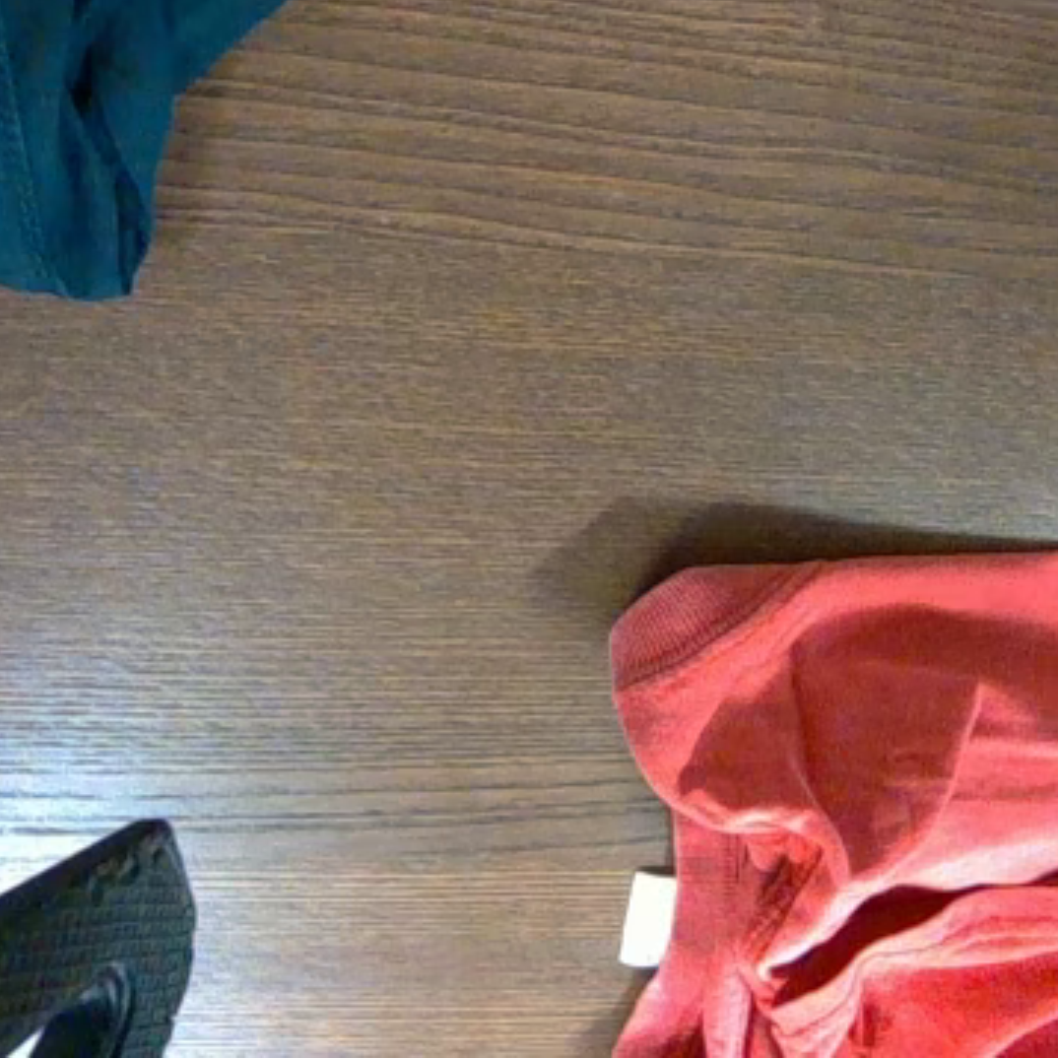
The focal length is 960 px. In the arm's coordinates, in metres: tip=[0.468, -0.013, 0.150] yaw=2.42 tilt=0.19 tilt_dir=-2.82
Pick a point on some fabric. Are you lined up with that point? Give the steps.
Fabric: pixel (911, 719)
Going straight down, the gripper lands at: (602, 483)
Gap right in the image ~ 0.076 m
Gap up in the image ~ -0.056 m
Image right, in the arm's axes = (cos(yaw), sin(yaw)) = (cos(2.42), sin(2.42)) = (-0.751, 0.661)
Image up, in the arm's axes = (-sin(yaw), cos(yaw)) = (-0.661, -0.751)
Move = gap right * image right + gap up * image up = 0.076 * (-0.751, 0.661) + (-0.056) * (-0.661, -0.751) = (-0.020, 0.092) m
Target = tip + move = (0.468, -0.013) + (-0.020, 0.092) = (0.448, 0.079) m
Distance to move = sqrt((-0.020)**2 + 0.092**2) = 0.094 m
Lined up (within 0.02 m)? 0.094 >= 0.02, so no
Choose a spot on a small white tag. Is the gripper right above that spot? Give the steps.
Small white tag: pixel (654, 891)
Going straight down, the gripper lands at: (602, 483)
Gap right in the image ~ 0.014 m
Gap up in the image ~ -0.128 m
Image right, in the arm's axes = (cos(yaw), sin(yaw)) = (cos(2.42), sin(2.42)) = (-0.751, 0.661)
Image up, in the arm's axes = (-sin(yaw), cos(yaw)) = (-0.661, -0.751)
Move = gap right * image right + gap up * image up = 0.014 * (-0.751, 0.661) + (-0.128) * (-0.661, -0.751) = (0.074, 0.105) m
Target = tip + move = (0.468, -0.013) + (0.074, 0.105) = (0.542, 0.092) m
Distance to move = sqrt(0.074**2 + 0.105**2) = 0.128 m
Lined up (within 0.02 m)? 0.128 >= 0.02, so no
